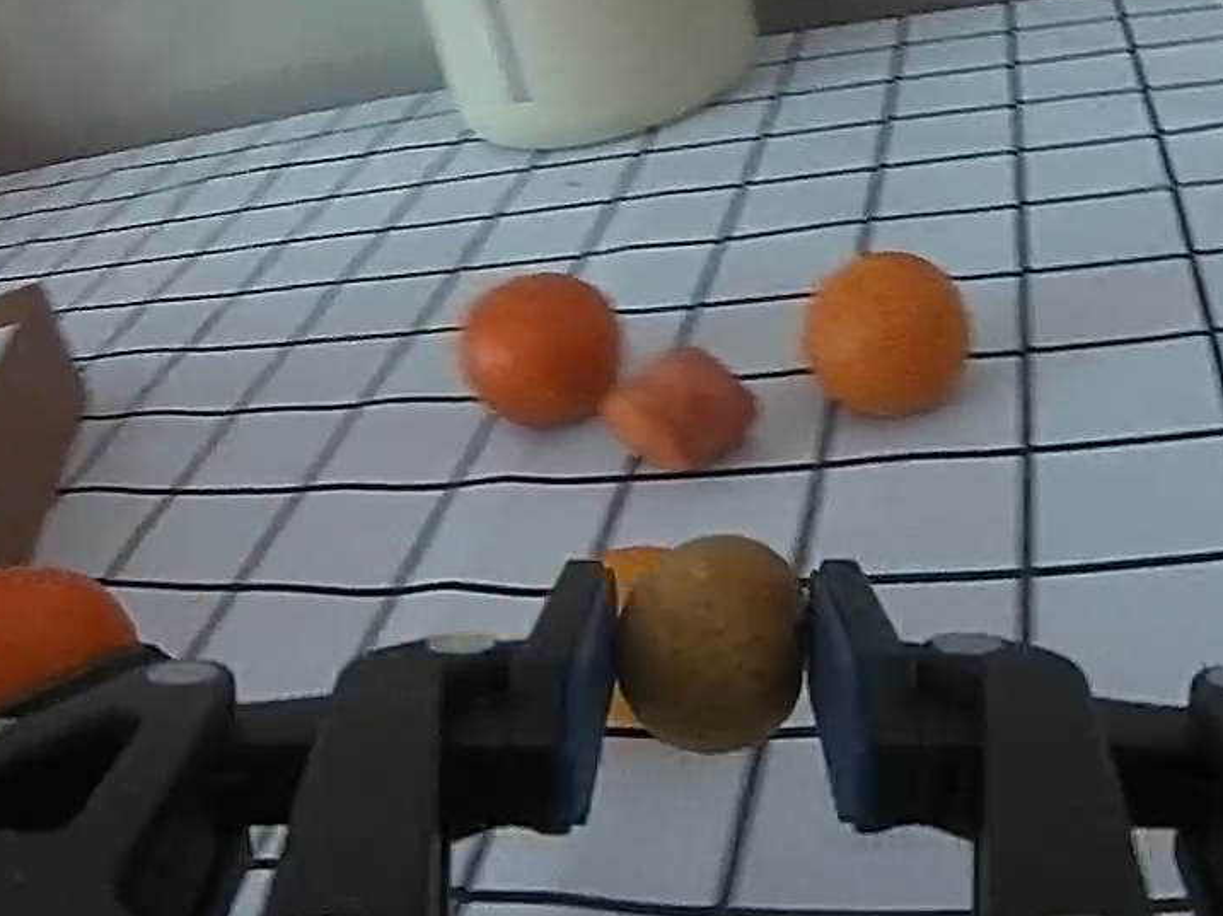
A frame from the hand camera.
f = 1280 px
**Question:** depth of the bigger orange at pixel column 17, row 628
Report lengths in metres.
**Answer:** 0.184 metres

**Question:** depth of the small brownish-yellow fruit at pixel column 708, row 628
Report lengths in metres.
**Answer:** 0.126 metres

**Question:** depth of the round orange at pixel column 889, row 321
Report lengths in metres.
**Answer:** 0.285 metres

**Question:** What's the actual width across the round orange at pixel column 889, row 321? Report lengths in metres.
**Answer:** 0.038 metres

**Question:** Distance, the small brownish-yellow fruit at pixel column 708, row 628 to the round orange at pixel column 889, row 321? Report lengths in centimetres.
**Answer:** 16.7 centimetres

